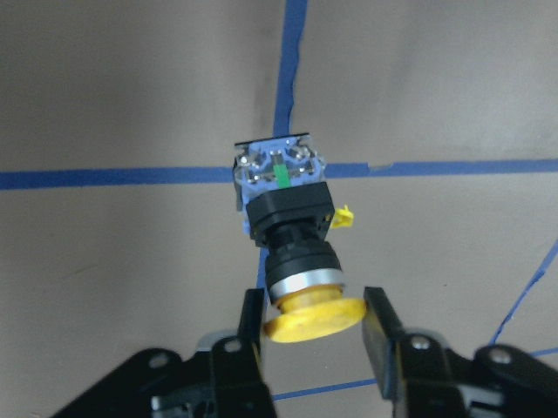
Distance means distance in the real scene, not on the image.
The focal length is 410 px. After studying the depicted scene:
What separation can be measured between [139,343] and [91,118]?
0.553 ft

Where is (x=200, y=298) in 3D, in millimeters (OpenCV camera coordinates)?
(-56, 59, 266)

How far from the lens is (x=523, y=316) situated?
40.5 cm

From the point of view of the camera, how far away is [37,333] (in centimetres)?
25.0

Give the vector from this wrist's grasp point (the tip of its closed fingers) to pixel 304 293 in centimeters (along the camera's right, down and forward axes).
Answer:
(-0.5, -0.9, -2.1)

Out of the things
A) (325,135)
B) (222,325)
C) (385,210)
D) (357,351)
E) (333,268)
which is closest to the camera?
(333,268)

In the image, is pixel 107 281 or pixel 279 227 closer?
pixel 279 227

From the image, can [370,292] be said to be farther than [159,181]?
No

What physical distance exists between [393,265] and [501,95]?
0.437 ft

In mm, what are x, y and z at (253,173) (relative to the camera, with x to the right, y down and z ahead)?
(-13, -14, 163)

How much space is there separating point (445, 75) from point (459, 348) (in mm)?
310

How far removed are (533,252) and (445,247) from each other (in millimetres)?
94

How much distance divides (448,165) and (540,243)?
0.475 ft

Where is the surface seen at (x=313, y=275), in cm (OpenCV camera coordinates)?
(0.9, 2.3, 13.8)

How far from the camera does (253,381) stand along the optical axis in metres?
0.086

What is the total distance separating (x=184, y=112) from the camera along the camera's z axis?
0.185 metres

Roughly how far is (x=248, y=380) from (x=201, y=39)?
5.34 inches

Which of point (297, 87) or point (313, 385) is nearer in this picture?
point (297, 87)

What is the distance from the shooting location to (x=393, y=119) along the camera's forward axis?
0.216 metres

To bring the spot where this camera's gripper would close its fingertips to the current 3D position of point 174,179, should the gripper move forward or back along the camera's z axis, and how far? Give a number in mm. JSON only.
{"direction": "forward", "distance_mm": 47}

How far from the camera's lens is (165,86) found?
17.6cm

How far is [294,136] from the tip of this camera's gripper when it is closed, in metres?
0.071

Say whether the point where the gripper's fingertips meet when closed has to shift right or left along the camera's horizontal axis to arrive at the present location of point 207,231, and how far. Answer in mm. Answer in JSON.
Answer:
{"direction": "left", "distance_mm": 56}

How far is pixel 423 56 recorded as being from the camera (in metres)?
0.197

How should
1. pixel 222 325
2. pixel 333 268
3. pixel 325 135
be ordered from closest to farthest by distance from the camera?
pixel 333 268, pixel 325 135, pixel 222 325

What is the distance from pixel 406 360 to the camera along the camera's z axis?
0.329 ft

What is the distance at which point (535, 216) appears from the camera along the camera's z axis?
0.304 m
